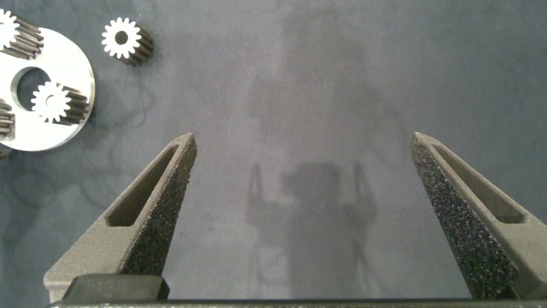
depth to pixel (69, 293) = 6.1 cm
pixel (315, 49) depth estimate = 29.1 cm
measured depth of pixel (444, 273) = 27.3 cm
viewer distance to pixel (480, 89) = 27.5 cm
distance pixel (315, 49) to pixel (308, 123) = 7.9 cm
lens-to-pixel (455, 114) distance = 27.6 cm
